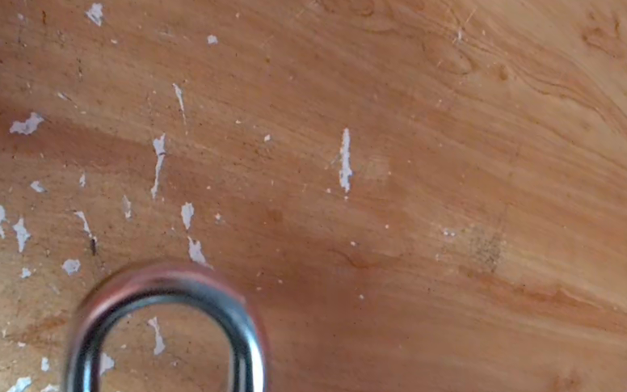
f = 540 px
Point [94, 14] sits 18.0 cm from the camera.
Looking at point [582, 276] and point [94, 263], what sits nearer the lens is point [94, 263].
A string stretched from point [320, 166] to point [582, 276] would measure 27.5 cm.
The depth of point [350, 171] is 28.1 cm.
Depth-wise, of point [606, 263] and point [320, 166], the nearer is point [320, 166].
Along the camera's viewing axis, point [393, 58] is 29.5 cm out.
